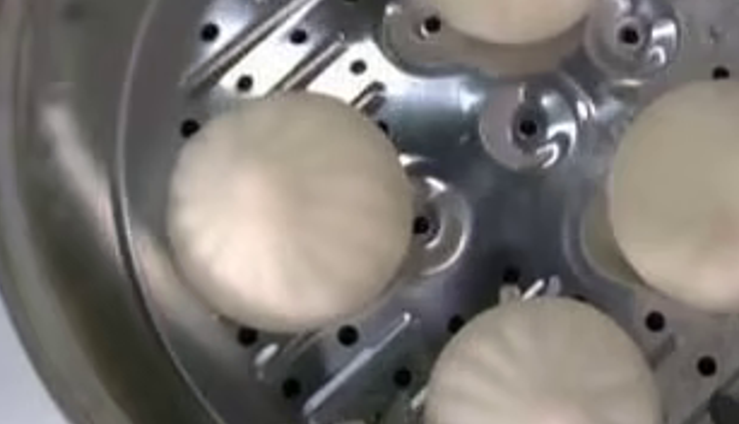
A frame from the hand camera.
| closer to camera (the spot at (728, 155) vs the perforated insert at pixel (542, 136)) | spot at (728, 155) |
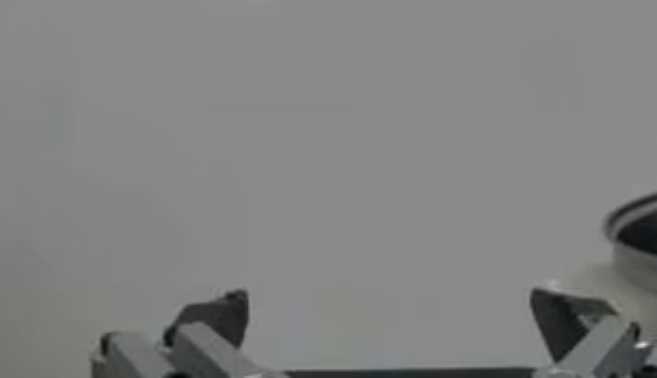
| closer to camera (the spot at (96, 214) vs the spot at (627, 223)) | spot at (627, 223) |
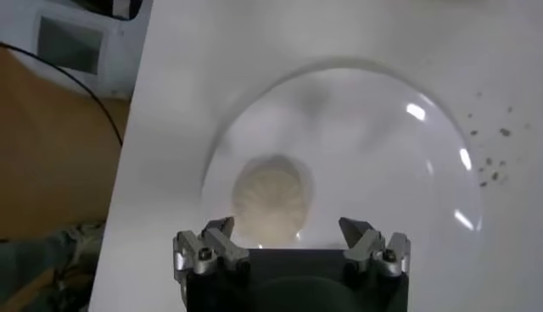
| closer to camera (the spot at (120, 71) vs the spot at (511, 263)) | spot at (511, 263) |
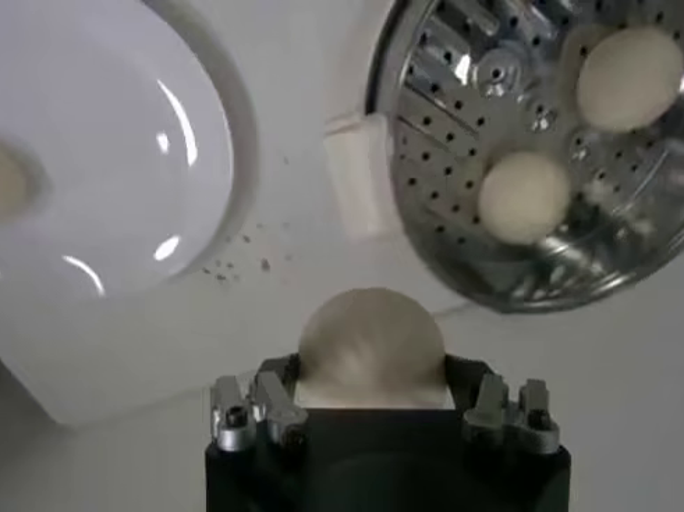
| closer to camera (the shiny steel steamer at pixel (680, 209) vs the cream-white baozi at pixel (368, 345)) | cream-white baozi |
